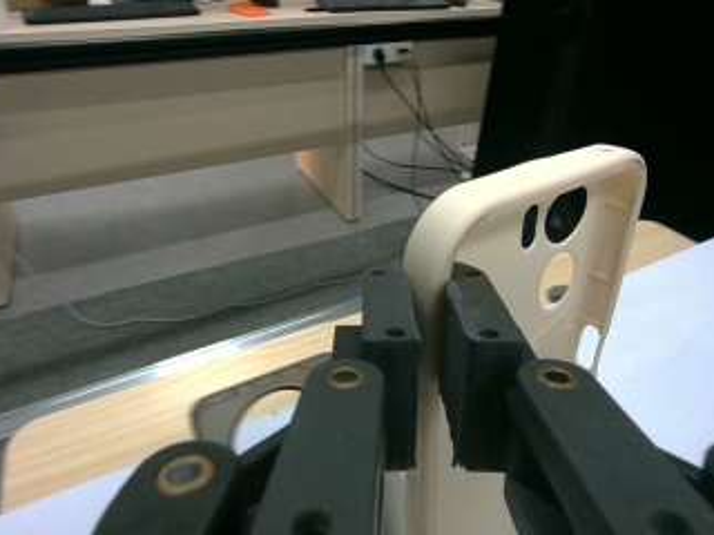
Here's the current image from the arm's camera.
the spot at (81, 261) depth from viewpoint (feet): 5.7
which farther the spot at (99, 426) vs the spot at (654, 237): spot at (654, 237)
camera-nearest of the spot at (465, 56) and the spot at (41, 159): spot at (41, 159)
